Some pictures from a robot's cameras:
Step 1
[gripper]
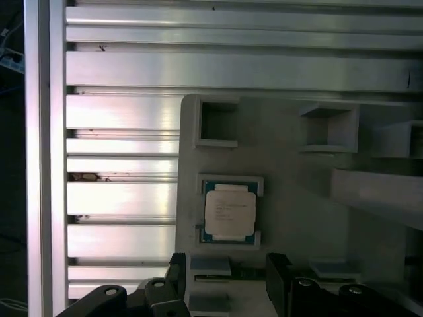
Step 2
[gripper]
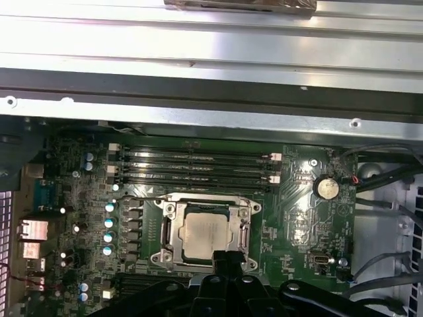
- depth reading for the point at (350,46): 27.7 centimetres
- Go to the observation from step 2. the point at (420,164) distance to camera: 25.6 centimetres
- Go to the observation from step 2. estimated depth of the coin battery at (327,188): 24.9 centimetres
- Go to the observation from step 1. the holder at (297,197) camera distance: 24.0 centimetres
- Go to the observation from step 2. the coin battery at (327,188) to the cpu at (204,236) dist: 12.6 centimetres
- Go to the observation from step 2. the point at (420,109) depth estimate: 10.4 centimetres
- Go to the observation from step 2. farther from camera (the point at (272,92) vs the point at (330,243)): the point at (330,243)
